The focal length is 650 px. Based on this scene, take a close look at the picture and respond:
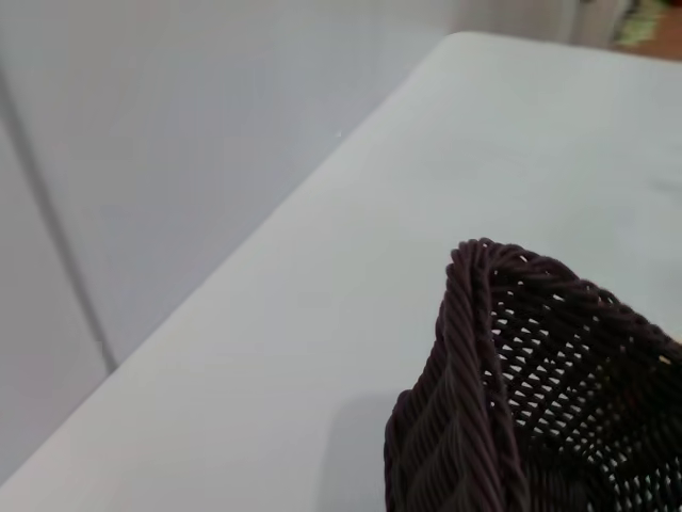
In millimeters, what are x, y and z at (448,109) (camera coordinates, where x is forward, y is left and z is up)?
(721, -126, 166)

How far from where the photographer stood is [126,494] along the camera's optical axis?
39.9 cm

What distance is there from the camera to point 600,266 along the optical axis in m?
0.526

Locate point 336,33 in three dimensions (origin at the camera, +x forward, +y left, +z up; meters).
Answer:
(0.598, -0.002, 0.207)

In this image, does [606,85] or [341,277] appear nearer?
[341,277]

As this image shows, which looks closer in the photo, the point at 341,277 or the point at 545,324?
the point at 545,324

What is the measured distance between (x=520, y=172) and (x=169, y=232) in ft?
1.116

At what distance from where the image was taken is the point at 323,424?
0.428 metres

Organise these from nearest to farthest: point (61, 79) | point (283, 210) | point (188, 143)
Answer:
1. point (61, 79)
2. point (188, 143)
3. point (283, 210)

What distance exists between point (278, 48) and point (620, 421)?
36.7cm

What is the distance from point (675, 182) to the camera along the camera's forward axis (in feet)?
1.950

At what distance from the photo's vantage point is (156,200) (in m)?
0.450

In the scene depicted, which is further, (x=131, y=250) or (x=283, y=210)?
(x=283, y=210)

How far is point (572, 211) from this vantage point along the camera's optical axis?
577mm

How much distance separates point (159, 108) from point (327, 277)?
0.635 ft

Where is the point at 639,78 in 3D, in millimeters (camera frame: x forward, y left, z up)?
(736, -343, 203)

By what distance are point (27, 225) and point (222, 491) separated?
192 mm

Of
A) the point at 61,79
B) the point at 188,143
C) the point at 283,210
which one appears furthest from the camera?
the point at 283,210

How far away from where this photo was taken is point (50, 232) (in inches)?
14.89

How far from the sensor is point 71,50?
1.152 feet

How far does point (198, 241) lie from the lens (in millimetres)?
512

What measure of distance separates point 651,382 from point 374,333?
7.93 inches

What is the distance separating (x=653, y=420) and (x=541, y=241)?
0.228 metres
